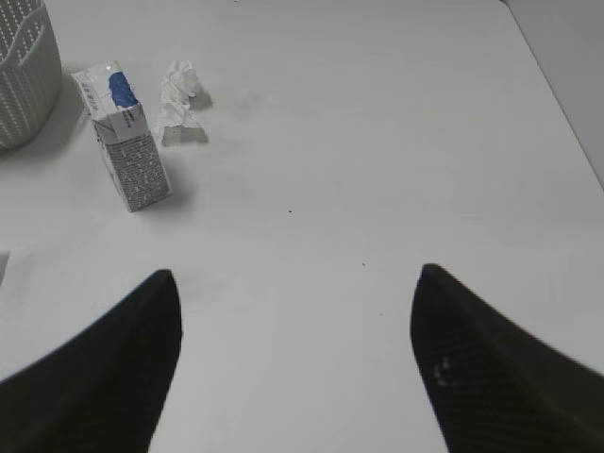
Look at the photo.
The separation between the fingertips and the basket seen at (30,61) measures 16 in.
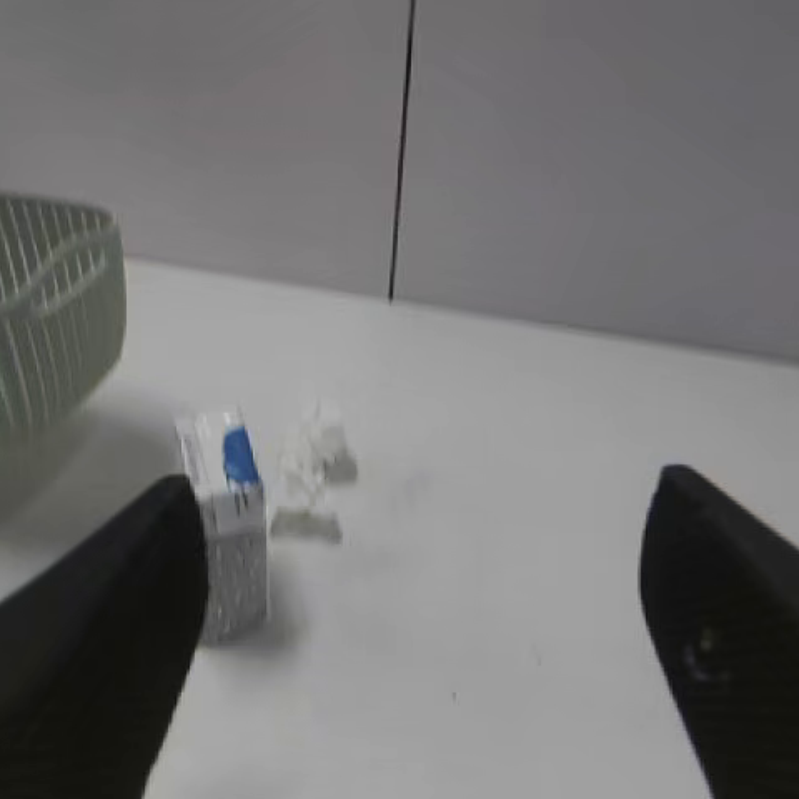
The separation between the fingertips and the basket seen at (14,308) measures 15 in.
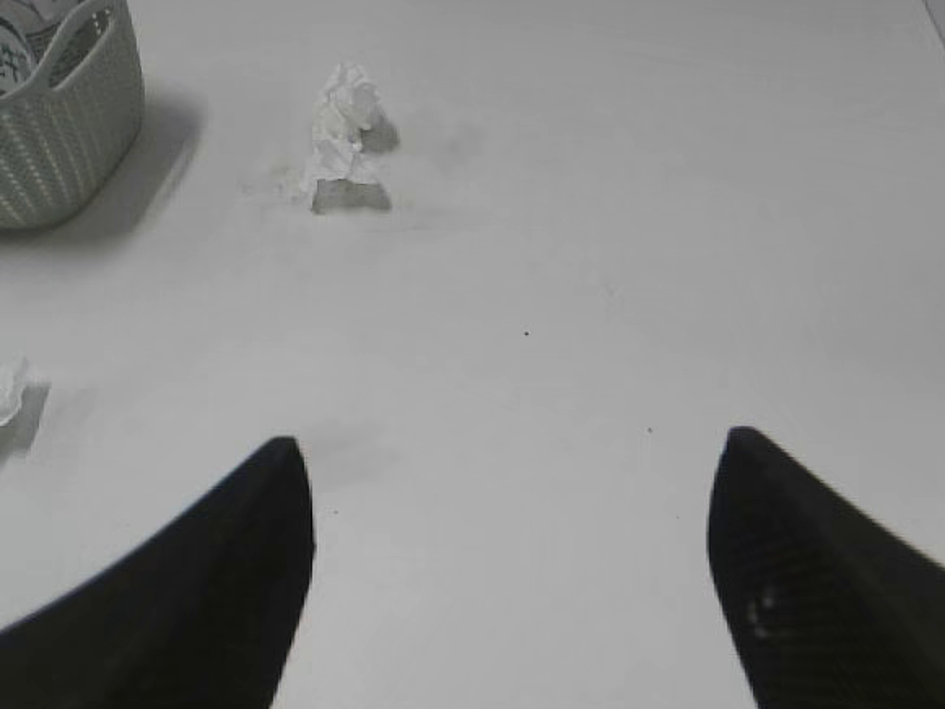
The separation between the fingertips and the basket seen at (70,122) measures 15 in.
